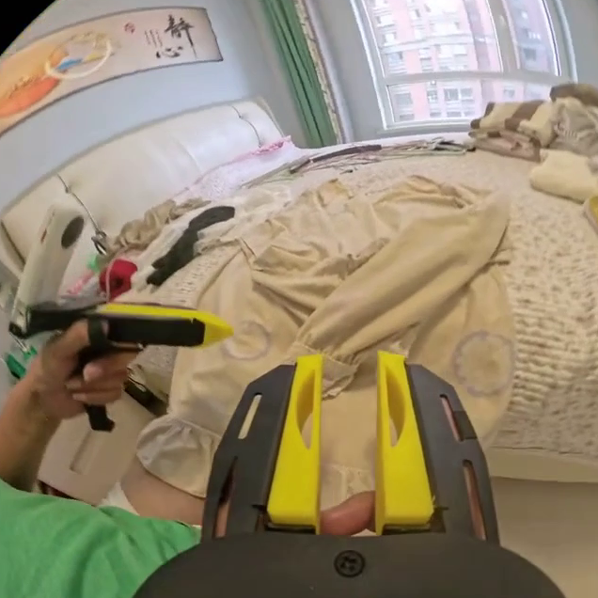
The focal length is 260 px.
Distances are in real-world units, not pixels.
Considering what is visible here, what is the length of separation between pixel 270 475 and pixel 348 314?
0.232 m

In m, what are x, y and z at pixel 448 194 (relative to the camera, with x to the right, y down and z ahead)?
(0.309, -0.246, 0.505)

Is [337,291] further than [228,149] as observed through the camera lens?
No

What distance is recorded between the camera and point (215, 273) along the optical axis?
569 mm

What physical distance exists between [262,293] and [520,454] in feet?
1.572

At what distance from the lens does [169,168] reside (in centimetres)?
140.5

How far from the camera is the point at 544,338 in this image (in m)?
0.197

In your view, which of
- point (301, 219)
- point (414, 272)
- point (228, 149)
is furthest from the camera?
point (228, 149)

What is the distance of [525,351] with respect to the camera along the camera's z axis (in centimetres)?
20.6

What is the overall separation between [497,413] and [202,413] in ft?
1.224

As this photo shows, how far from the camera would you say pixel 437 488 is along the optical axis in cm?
4.9

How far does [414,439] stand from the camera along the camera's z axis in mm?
65

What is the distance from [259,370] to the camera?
0.338m

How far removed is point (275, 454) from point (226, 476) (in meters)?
0.016

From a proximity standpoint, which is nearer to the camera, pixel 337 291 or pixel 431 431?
pixel 431 431

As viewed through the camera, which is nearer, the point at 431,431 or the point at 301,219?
the point at 431,431

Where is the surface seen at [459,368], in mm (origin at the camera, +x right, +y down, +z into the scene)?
(165, 66, 231)

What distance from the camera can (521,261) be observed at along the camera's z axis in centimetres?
27.9

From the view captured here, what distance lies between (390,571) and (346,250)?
16.04 inches

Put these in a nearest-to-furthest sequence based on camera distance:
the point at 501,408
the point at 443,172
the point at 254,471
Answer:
the point at 254,471 → the point at 501,408 → the point at 443,172

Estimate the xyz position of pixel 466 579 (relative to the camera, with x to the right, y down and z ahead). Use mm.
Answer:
(30, 53, 23)

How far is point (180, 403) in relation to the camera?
37.1 centimetres

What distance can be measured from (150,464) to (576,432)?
23.61 inches
